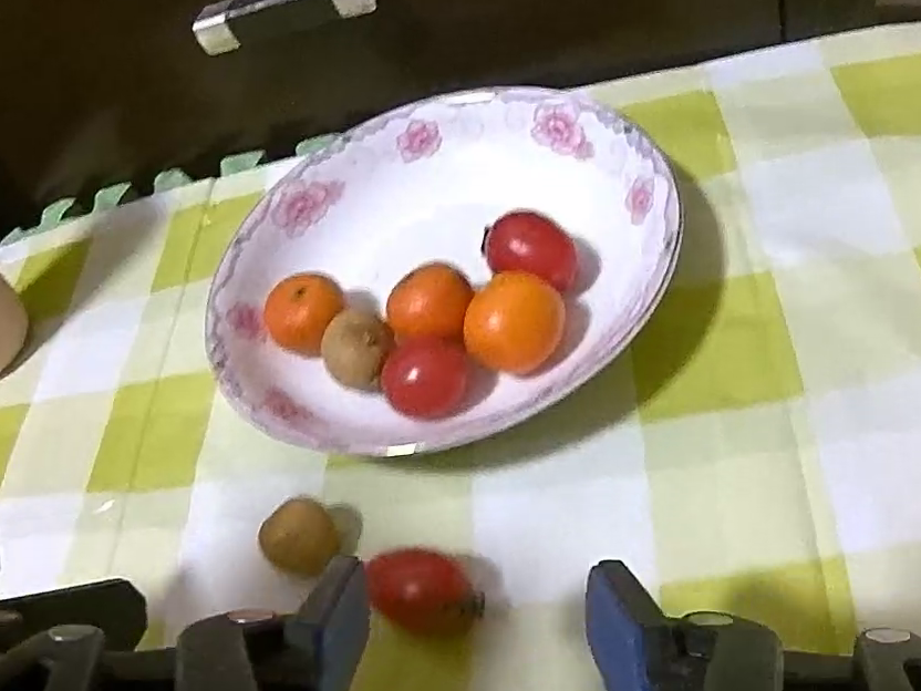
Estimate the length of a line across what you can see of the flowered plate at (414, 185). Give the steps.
True size ≈ 17.9 cm
Opposite edges: (222, 388), (662, 157)
Size in pixels = sqrt((662 - 222)^2 + (388 - 157)^2) = 497 px
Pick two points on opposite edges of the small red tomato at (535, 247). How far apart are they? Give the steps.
True size ≈ 3.4 cm
Opposite edges: (485, 233), (577, 260)
Size in pixels = sqrt((577 - 485)^2 + (260 - 233)^2) = 96 px
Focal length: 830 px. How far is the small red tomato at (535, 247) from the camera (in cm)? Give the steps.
Distance = focal length * true size / size in pixels = 830 * 3.4 / 96 = 29.4 cm
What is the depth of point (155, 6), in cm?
35.8
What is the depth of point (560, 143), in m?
0.329
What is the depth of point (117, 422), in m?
0.334
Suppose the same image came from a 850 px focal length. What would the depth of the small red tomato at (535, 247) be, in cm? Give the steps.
Distance = focal length * true size / size in pixels = 850 * 3.4 / 96 = 30.1 cm
